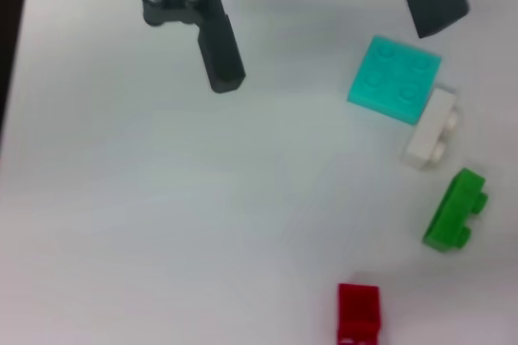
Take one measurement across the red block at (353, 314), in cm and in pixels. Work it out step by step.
Real size ≈ 1.6 cm
Edge pixels: (337, 314), (380, 314)
Size in the image = 380 - 337 = 43 px
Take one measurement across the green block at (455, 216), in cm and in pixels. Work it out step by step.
Real size ≈ 3.5 cm
Edge pixels: (439, 251), (477, 174)
Size in the image = sqrt((477 - 439)^2 + (251 - 174)^2) = 86 px
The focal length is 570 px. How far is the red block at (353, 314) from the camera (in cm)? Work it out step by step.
Distance = focal length * real size / size in the image = 570 * 1.6 / 43 = 21.2 cm
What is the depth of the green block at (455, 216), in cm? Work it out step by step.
Distance = focal length * real size / size in the image = 570 * 3.5 / 86 = 23.2 cm
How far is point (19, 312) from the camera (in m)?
0.245
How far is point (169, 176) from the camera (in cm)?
26.0
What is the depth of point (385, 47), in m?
0.260
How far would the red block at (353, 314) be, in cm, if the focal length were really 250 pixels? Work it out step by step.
Distance = focal length * real size / size in the image = 250 * 1.6 / 43 = 9.3 cm
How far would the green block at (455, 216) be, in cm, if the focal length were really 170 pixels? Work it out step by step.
Distance = focal length * real size / size in the image = 170 * 3.5 / 86 = 6.9 cm
